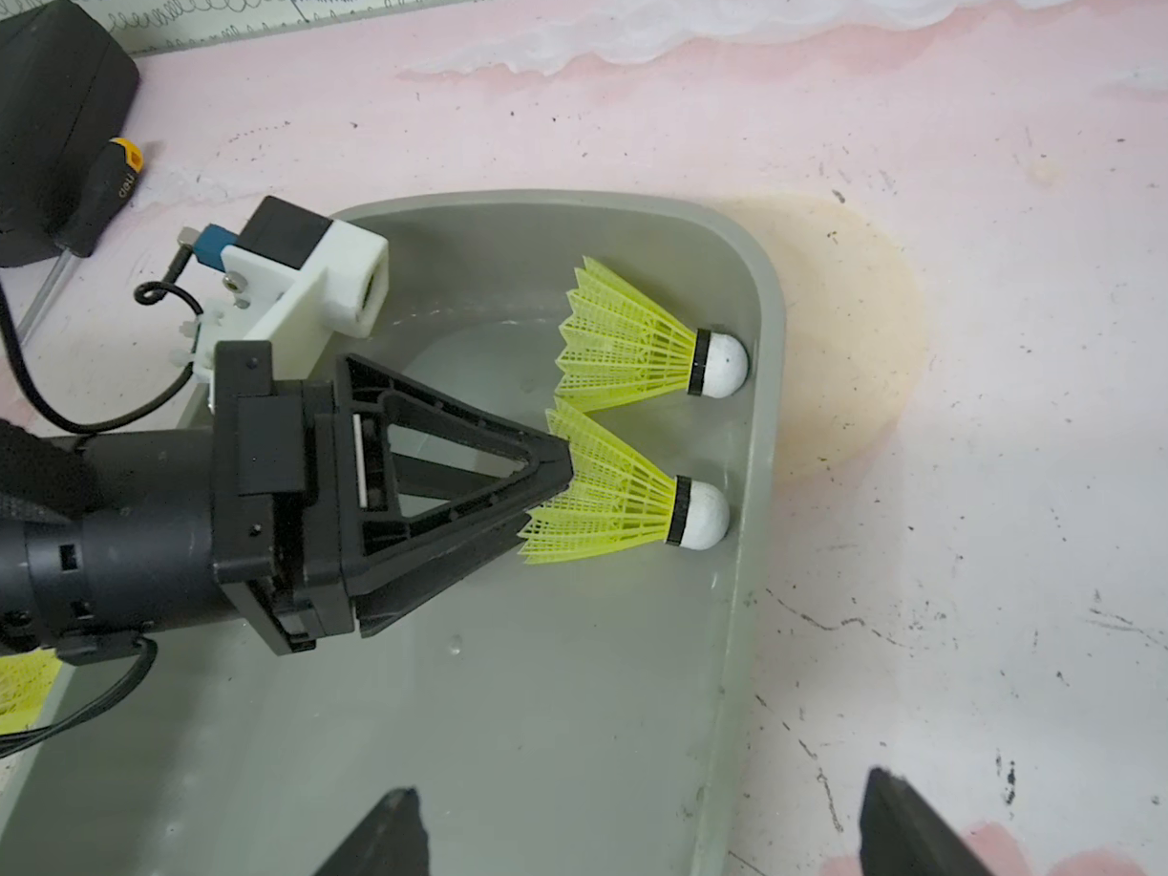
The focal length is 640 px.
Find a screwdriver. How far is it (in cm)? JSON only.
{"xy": [108, 186], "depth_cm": 45.4}
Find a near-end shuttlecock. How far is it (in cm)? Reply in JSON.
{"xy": [624, 504], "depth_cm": 24.4}
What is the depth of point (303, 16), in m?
0.53
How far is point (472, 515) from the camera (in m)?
0.20
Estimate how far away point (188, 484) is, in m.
0.17
